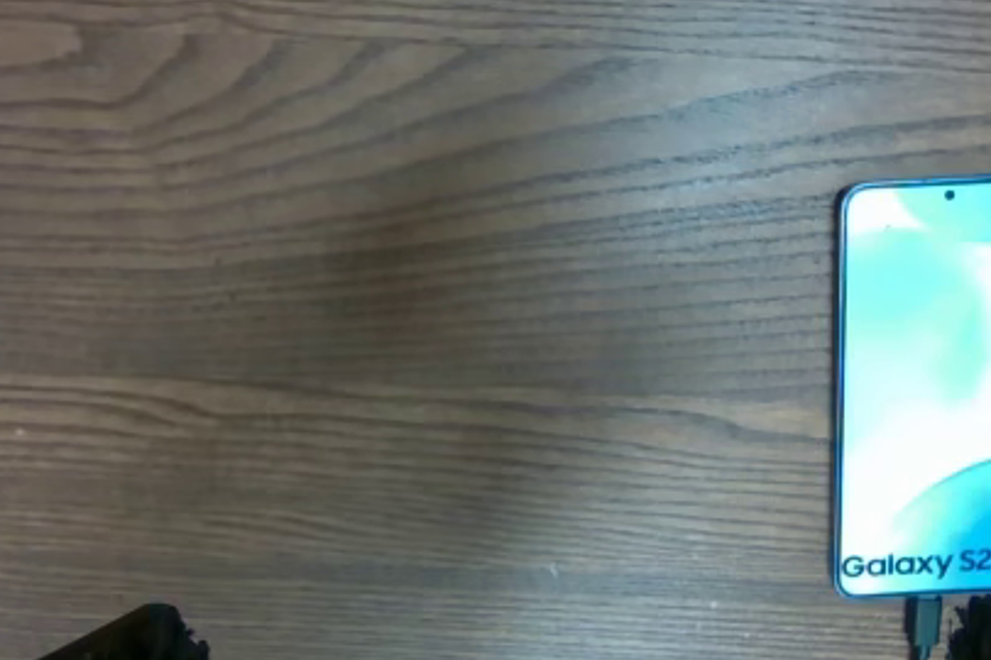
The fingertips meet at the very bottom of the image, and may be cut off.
The phone at (940, 238), relative to the gripper: left side or right side?
Answer: right
How far away does the phone at (940, 238) sit from the point where this was shot? In centimetres, please. Leave out the unit.
Answer: 27.7
